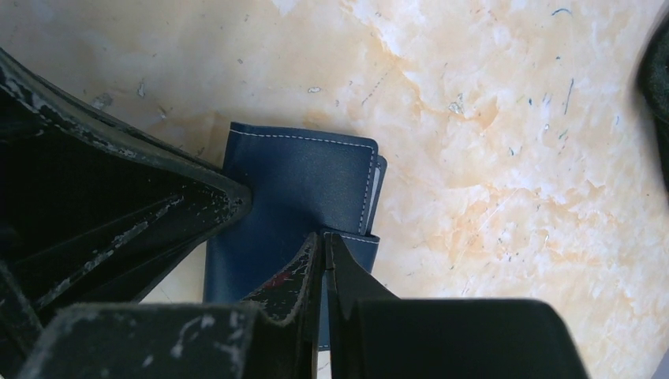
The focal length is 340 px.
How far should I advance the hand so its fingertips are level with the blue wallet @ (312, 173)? About 0.021m.
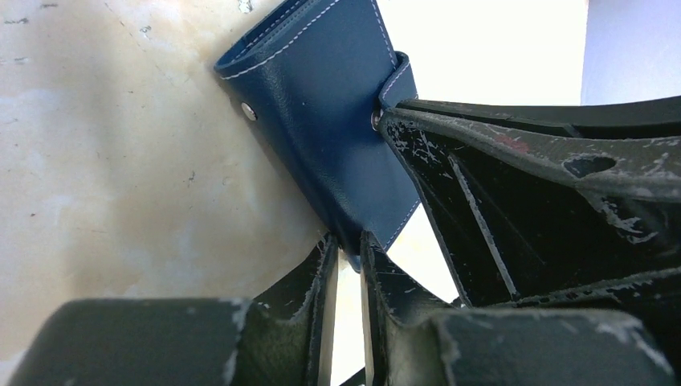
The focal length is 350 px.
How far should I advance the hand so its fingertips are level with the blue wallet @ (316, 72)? About 0.025m.
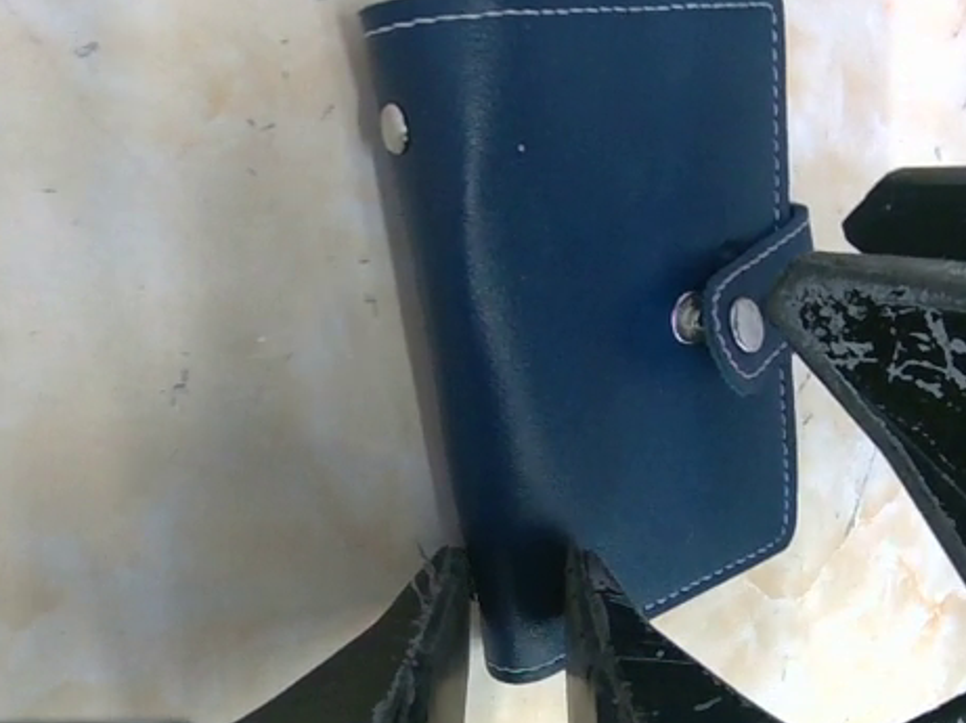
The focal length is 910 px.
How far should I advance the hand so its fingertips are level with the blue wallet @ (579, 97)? About 0.047m.
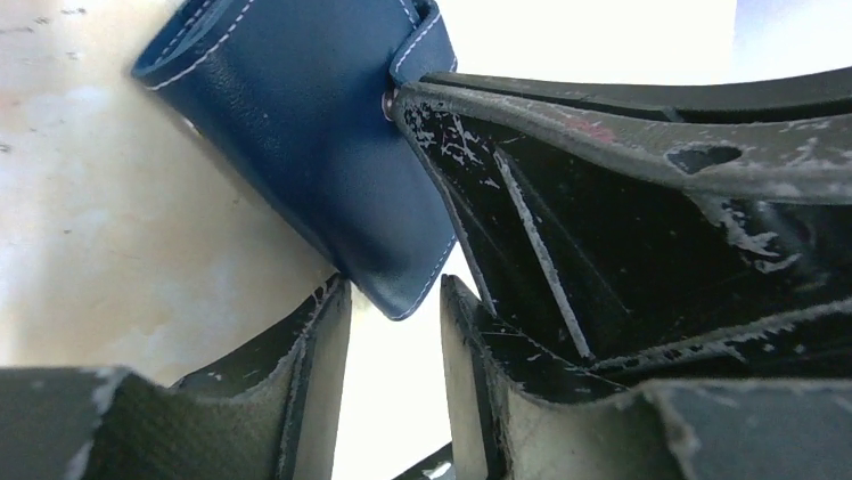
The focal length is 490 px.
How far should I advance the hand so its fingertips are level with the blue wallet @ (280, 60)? About 0.015m.
